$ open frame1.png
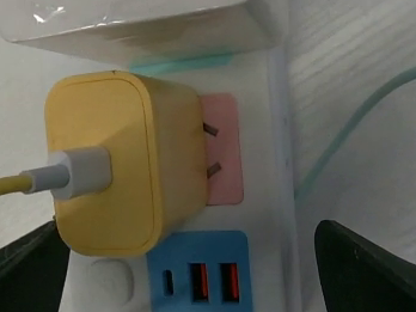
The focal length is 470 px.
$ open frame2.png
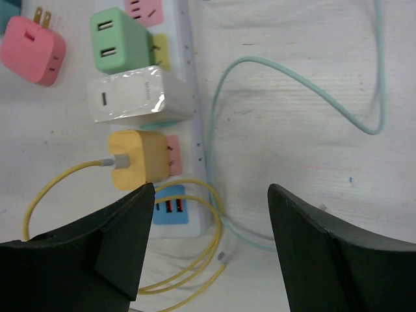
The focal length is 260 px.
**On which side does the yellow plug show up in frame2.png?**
left

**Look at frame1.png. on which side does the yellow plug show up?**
left

